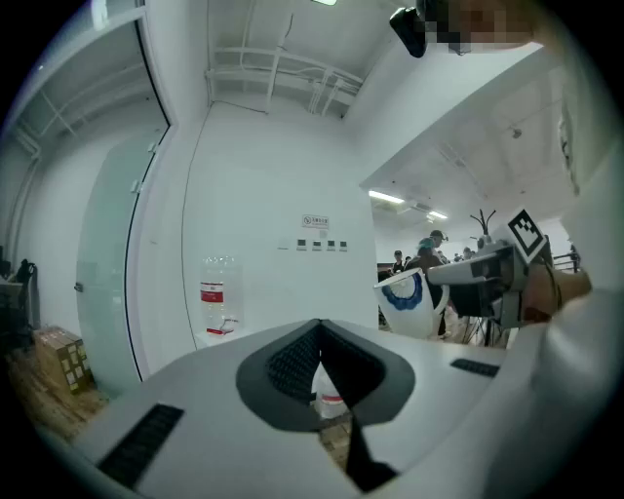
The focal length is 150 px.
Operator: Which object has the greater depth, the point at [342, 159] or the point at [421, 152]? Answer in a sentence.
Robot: Comparing how far the point at [342, 159] and the point at [421, 152] are from the camera, the farther is the point at [342, 159].
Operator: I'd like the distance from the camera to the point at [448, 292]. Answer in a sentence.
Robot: The point at [448, 292] appears at a camera distance of 150 mm.
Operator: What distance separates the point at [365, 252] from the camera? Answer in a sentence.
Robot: The point at [365, 252] lies at roughly 1437 mm from the camera.
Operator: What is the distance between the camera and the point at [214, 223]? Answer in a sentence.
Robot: The point at [214, 223] sits 1004 mm from the camera.
